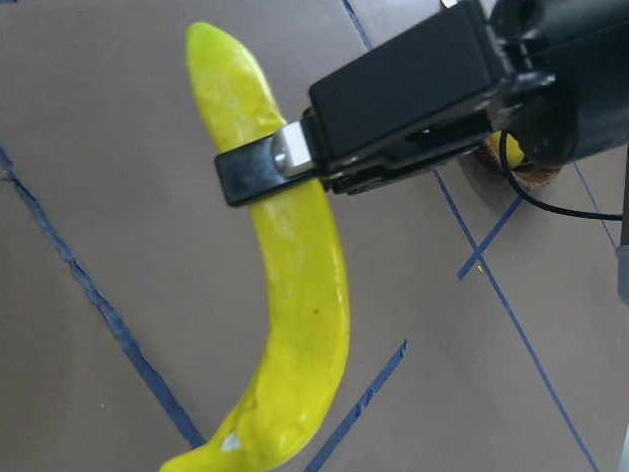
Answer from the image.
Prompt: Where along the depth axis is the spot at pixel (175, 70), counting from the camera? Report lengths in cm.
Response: around 37.1 cm

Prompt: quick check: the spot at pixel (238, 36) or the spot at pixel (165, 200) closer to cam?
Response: the spot at pixel (165, 200)

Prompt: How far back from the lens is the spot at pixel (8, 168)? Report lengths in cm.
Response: around 28.2 cm

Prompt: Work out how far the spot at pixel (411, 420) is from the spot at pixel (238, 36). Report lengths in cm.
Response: around 38.6 cm

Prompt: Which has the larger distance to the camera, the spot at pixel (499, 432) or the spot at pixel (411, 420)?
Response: the spot at pixel (499, 432)

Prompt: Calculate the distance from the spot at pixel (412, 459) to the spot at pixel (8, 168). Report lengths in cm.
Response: around 39.4 cm

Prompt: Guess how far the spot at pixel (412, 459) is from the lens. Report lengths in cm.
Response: around 42.5 cm

